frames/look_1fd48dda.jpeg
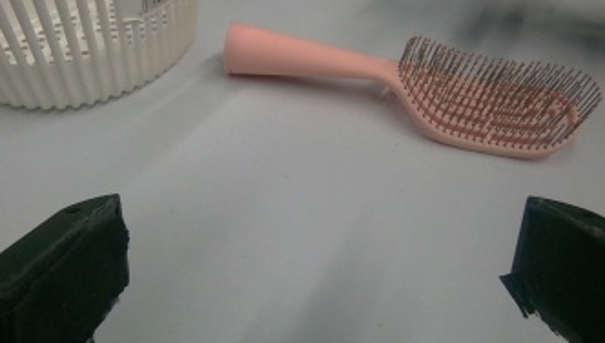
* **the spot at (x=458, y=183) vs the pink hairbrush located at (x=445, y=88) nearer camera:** spot at (x=458, y=183)
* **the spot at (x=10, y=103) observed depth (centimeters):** 20
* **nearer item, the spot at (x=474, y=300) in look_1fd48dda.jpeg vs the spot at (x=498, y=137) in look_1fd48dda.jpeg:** spot at (x=474, y=300) in look_1fd48dda.jpeg
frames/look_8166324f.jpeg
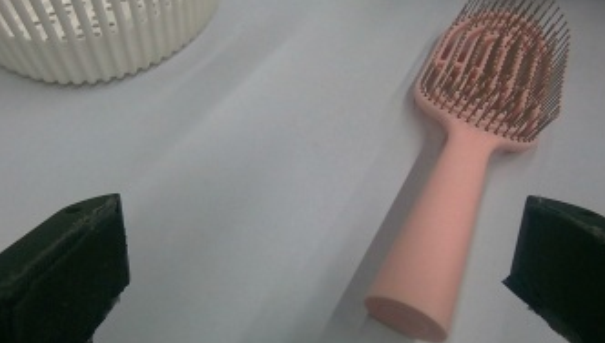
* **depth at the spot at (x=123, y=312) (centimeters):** 15
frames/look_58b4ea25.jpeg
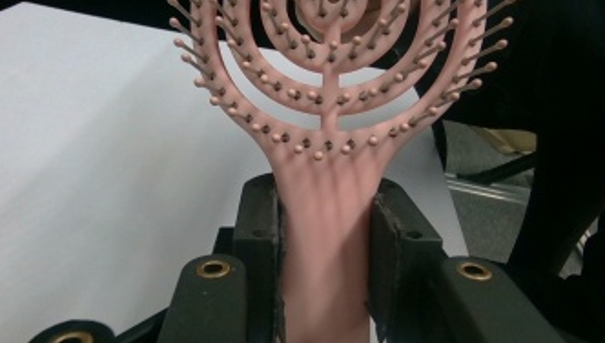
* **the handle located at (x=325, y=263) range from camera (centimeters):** 9
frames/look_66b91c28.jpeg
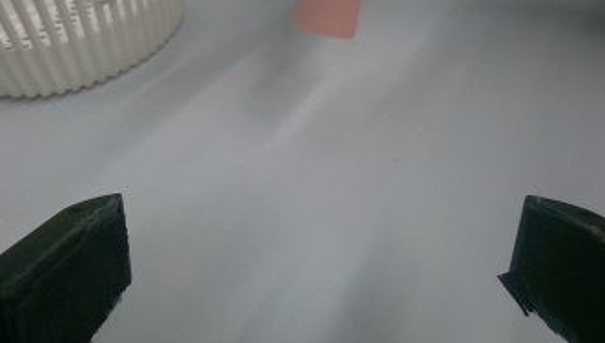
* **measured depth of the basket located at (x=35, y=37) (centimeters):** 18
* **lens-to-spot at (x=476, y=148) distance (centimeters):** 22
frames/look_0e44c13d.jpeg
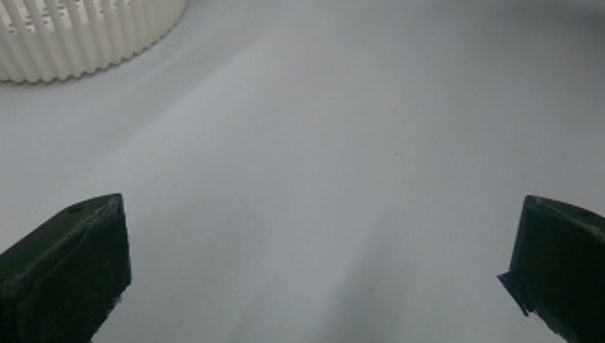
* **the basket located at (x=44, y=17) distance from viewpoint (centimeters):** 18
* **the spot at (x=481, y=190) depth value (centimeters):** 20
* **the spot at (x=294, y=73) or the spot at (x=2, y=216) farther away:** spot at (x=294, y=73)
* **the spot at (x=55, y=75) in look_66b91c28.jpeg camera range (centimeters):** 19
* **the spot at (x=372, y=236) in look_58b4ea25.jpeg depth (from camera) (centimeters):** 9
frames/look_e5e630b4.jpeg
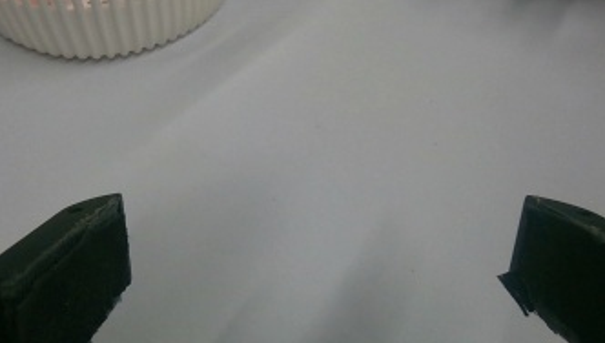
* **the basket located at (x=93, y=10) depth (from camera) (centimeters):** 19
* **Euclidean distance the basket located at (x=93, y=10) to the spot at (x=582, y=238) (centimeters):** 21
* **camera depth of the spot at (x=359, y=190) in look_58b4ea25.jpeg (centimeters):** 9
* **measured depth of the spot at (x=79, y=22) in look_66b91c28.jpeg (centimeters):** 18
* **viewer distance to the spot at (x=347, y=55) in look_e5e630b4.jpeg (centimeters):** 25
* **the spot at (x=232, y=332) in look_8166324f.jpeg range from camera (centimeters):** 15
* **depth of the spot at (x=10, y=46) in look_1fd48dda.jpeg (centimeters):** 17
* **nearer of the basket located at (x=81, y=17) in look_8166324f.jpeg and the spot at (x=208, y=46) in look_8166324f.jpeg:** basket located at (x=81, y=17) in look_8166324f.jpeg
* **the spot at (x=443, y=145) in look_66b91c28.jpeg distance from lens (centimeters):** 22
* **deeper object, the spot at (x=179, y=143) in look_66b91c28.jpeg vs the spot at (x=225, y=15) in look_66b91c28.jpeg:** spot at (x=225, y=15) in look_66b91c28.jpeg
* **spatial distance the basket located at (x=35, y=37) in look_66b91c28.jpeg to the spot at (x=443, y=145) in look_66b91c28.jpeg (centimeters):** 21
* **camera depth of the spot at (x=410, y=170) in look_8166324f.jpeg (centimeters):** 21
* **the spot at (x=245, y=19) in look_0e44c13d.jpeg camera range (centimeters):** 27
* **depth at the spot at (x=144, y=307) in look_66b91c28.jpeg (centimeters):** 14
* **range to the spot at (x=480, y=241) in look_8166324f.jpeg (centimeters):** 19
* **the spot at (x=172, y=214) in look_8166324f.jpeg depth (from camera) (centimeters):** 17
